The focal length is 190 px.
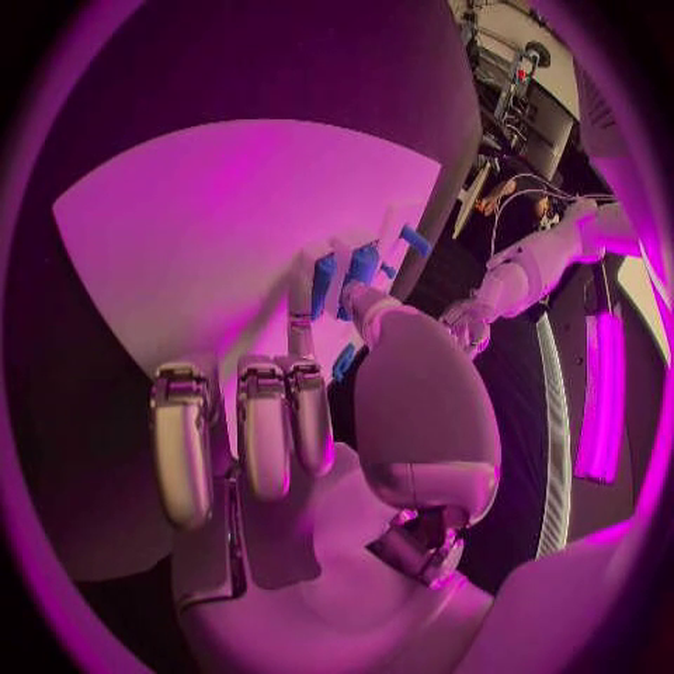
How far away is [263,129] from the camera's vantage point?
62mm

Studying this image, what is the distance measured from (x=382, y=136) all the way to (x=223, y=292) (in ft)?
0.485

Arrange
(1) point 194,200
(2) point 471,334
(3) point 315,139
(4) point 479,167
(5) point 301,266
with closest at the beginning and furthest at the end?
(1) point 194,200, (3) point 315,139, (5) point 301,266, (2) point 471,334, (4) point 479,167

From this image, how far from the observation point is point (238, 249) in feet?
0.287

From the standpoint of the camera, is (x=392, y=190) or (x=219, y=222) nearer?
(x=219, y=222)

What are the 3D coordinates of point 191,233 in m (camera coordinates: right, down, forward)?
(-0.061, -0.035, 0.064)

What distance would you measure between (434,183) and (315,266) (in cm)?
27.6

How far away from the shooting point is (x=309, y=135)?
7.9cm

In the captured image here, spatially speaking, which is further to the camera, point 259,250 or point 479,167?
point 479,167

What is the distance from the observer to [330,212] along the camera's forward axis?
0.126 meters

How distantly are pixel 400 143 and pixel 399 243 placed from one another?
0.134 meters

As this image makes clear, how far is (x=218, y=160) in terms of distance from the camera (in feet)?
0.186

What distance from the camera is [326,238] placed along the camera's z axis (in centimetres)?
13.7

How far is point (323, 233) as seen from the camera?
0.133 meters

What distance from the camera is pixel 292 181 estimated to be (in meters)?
0.090

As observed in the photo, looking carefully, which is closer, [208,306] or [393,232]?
[208,306]

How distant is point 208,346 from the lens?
0.103m

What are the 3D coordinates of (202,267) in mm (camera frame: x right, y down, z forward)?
(-63, -26, 77)

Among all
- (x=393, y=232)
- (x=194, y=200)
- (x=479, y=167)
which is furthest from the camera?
(x=479, y=167)

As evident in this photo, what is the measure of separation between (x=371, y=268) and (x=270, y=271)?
3.15 inches

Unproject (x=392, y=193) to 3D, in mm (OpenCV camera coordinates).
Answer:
(63, -119, 172)

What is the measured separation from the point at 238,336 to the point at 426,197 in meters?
0.312

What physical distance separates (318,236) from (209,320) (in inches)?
3.36
